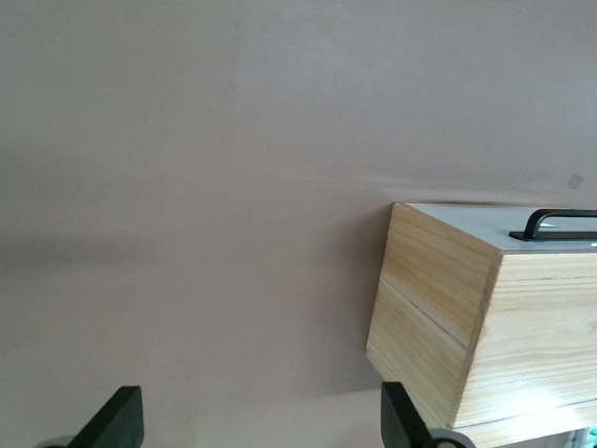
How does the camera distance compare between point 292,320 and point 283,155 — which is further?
point 292,320

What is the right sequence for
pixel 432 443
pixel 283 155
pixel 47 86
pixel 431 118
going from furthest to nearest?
pixel 431 118 → pixel 283 155 → pixel 47 86 → pixel 432 443

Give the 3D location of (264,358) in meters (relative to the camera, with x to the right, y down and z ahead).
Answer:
(-0.050, 0.200, 0.591)

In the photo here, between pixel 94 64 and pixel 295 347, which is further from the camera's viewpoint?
pixel 295 347

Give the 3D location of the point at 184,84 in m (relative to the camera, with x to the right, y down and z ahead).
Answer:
(-0.126, -0.154, 0.447)

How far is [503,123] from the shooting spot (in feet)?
1.953

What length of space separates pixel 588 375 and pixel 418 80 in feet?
1.392

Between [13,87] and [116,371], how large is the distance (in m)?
0.357

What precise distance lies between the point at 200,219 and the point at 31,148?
0.634 feet

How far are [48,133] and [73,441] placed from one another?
39.8 centimetres

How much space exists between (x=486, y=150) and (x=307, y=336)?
1.252 ft

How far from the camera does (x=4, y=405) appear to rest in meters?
0.490

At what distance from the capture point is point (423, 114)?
55.0cm

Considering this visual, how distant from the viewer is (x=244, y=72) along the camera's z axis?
18.23 inches

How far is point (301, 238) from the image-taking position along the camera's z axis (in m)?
0.549

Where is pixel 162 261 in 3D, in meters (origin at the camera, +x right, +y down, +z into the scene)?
(-0.170, 0.047, 0.499)

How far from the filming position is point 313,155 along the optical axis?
20.43 inches

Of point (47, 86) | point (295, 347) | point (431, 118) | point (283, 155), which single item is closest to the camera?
point (47, 86)

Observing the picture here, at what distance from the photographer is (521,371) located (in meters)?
0.453

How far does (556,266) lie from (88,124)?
0.513 metres

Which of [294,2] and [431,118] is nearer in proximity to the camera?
[294,2]

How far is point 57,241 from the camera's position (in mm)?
453

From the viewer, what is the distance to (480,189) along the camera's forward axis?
0.620m
